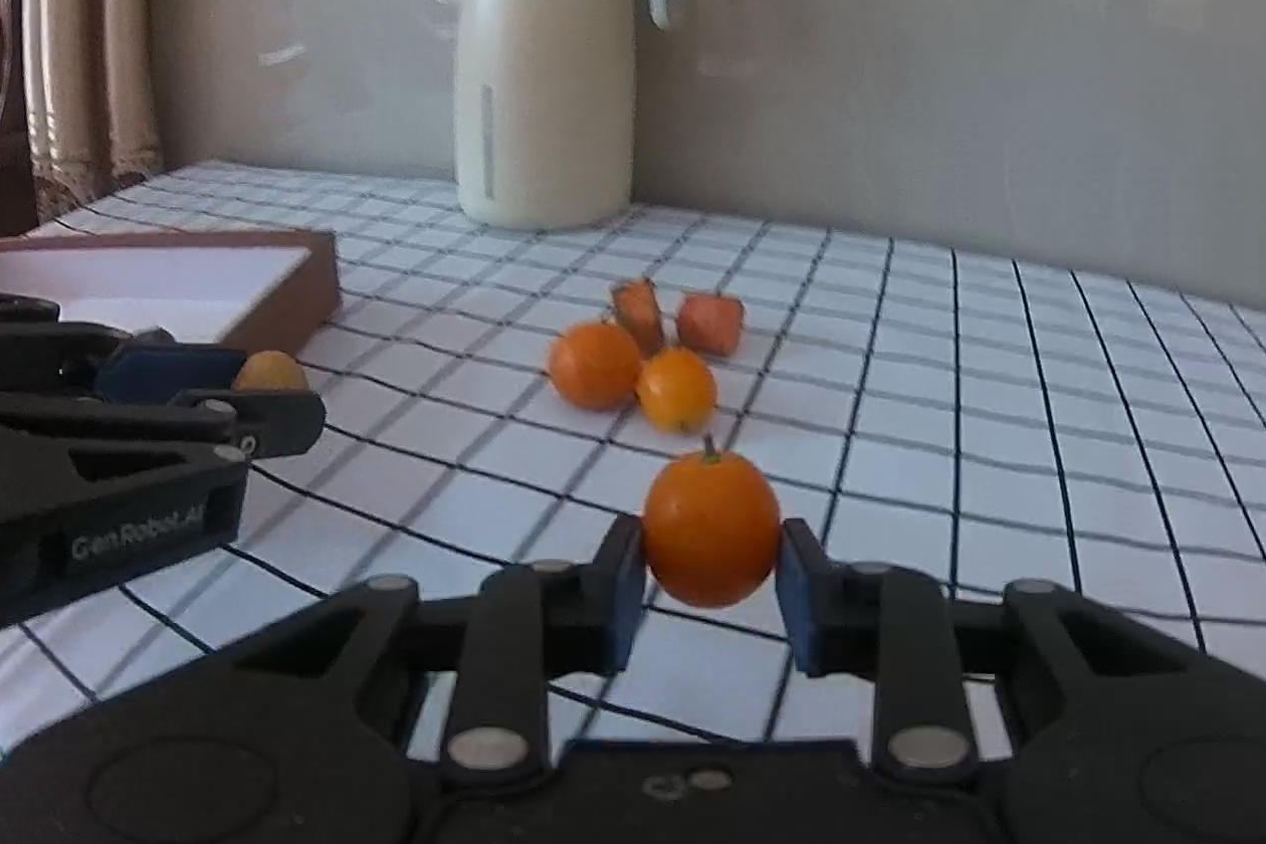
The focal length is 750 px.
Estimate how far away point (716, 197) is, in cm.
59.8
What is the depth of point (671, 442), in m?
0.311
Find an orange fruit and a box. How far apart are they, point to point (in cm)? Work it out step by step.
Orange fruit: at (709, 519), depth ≈ 13.9 cm
Box: at (229, 288), depth ≈ 38.7 cm
Offset across the image ≈ 30.4 cm
Depth offset = 38.7 - 13.9 = 24.8 cm
Distance = √(offset across the image² + depth offset²) = √(30.4² + 24.8²) = 39.2 cm
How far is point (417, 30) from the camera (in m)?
0.604
